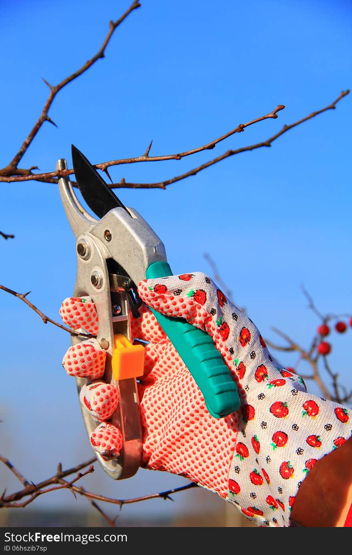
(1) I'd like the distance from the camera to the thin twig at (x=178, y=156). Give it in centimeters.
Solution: 51.3 cm
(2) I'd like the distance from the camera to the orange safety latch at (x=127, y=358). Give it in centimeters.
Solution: 49.5 cm
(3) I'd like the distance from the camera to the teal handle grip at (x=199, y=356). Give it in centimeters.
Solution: 45.6 cm
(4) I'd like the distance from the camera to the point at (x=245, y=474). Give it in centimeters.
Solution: 47.4 cm
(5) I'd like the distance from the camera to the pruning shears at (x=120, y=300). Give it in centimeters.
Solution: 51.1 cm
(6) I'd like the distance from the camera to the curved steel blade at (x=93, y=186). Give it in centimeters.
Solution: 52.5 cm
